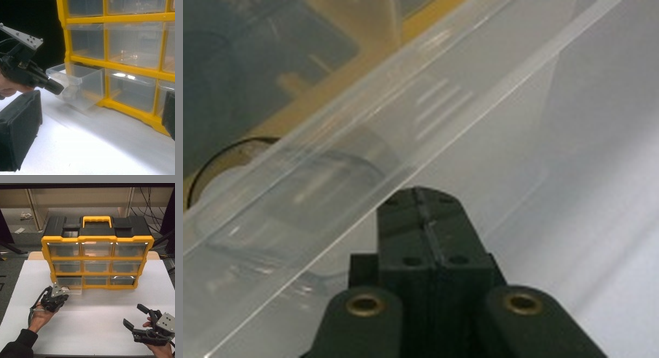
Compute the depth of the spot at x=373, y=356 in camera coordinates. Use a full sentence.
Judging by eye, the spot at x=373, y=356 is 5.9 cm from the camera.
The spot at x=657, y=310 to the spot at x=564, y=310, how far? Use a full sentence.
The distance separating the spot at x=657, y=310 and the spot at x=564, y=310 is roughly 10.6 cm.
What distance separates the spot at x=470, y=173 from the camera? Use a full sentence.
The spot at x=470, y=173 lies at roughly 17.9 cm from the camera.
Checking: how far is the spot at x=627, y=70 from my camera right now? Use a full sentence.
Relative to the camera, the spot at x=627, y=70 sits at a depth of 21.4 cm.
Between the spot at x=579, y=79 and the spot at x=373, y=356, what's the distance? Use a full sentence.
The segment joining the spot at x=579, y=79 and the spot at x=373, y=356 has a length of 18.2 cm.
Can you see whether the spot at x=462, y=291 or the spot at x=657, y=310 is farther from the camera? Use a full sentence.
For the spot at x=462, y=291 versus the spot at x=657, y=310, the deeper object is the spot at x=657, y=310.
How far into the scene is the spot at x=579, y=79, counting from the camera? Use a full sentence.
The spot at x=579, y=79 appears at a camera distance of 21.2 cm.
